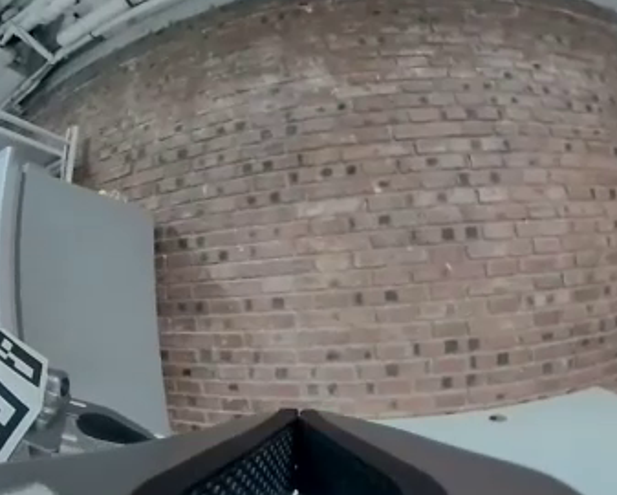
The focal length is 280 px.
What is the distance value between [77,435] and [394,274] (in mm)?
813

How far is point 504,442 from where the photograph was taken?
529mm

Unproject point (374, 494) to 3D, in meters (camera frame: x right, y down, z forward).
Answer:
(0.018, 0.067, 0.057)

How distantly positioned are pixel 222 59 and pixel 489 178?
1111 millimetres

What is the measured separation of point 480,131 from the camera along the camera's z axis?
83.0 centimetres

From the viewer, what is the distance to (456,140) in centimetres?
84.0

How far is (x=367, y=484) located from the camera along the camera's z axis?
0.061 metres

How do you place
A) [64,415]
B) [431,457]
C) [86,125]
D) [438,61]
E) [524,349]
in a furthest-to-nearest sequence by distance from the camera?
1. [86,125]
2. [438,61]
3. [524,349]
4. [64,415]
5. [431,457]

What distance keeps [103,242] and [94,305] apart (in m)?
0.174

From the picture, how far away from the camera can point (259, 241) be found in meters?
0.908

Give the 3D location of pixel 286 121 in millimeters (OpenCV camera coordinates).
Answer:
(-76, -443, 941)

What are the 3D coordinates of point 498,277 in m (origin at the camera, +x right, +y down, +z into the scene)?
(0.601, 0.084, 0.770)

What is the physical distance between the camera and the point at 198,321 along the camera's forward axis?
91.1cm

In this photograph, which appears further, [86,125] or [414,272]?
[86,125]

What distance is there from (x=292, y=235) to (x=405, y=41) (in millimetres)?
859

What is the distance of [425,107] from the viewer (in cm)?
86.9

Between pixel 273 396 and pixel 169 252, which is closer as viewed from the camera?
pixel 273 396

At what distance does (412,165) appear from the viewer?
33.64 inches

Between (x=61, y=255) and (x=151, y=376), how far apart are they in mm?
494

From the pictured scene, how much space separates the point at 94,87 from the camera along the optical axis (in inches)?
45.68

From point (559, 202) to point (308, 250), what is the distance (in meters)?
0.879

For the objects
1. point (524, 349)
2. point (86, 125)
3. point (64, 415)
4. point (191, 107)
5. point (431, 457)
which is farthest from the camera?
point (86, 125)

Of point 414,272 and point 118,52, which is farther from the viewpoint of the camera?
point 118,52
